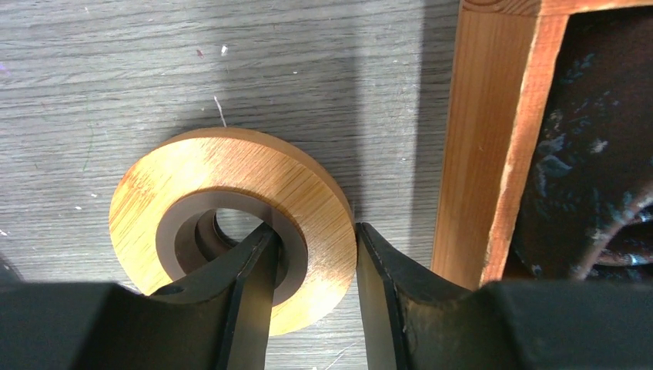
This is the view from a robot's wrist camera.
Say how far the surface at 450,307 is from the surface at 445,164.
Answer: 0.101 meters
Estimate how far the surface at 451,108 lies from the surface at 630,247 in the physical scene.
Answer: 0.070 meters
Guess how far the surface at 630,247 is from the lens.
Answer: 0.100 meters
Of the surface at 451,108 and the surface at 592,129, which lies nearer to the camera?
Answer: the surface at 592,129
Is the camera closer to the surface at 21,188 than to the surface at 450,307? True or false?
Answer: false
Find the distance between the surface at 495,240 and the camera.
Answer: 0.099 meters
